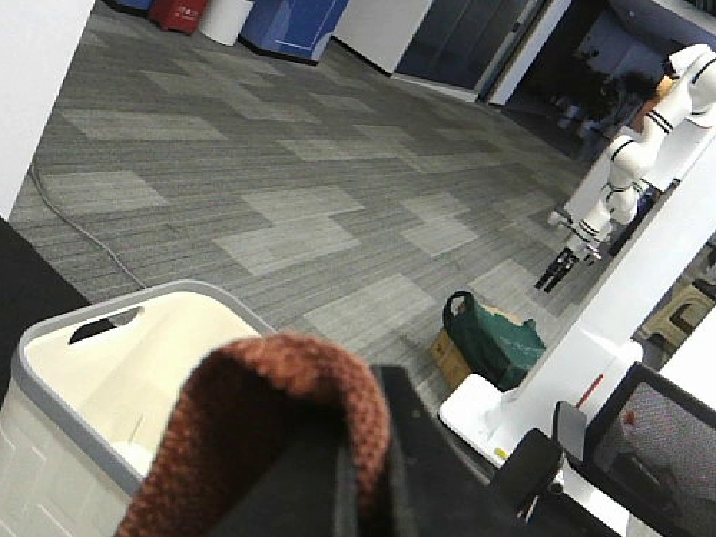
Would pixel 521,204 be farther from the viewpoint than pixel 391,166? yes
Would pixel 209,262 be farther from the viewpoint than pixel 284,90? no
Would pixel 655,131 be farther from the viewpoint than pixel 414,304? no
Along the viewing direction, how far away is pixel 351,383? 0.10 m
